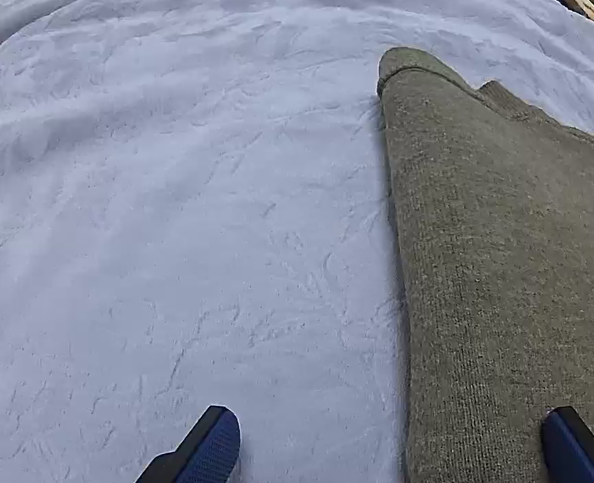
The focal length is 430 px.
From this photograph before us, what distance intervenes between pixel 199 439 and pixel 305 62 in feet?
0.755

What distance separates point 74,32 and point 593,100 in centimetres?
40.9

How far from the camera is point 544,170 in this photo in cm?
16.8

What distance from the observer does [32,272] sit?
175 mm

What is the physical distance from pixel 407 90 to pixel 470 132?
0.041m

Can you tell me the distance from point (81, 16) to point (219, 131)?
21.4 cm

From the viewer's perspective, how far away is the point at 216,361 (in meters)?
0.149

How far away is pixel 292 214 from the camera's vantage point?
0.190 meters

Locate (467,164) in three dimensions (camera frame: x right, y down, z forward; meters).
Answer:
(0.066, -0.032, 0.159)

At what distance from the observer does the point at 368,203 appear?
7.63 inches

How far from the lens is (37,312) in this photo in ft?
0.532

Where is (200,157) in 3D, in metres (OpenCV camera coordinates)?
(-0.050, -0.043, 0.212)

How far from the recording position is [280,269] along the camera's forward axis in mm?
173

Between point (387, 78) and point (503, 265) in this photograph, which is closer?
point (503, 265)

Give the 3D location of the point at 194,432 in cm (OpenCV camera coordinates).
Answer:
(-2.9, 4.9, 10.3)

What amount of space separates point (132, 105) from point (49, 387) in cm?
16.3

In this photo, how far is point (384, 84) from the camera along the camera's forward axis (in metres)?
0.211

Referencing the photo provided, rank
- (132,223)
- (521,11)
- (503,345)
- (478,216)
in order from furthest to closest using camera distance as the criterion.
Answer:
(521,11) > (132,223) > (478,216) > (503,345)

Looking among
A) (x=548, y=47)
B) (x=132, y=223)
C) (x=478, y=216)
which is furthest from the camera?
(x=548, y=47)

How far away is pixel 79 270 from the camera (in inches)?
6.89

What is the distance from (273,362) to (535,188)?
0.407ft

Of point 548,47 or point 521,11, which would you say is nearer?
point 548,47

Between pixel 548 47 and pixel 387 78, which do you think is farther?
pixel 548 47
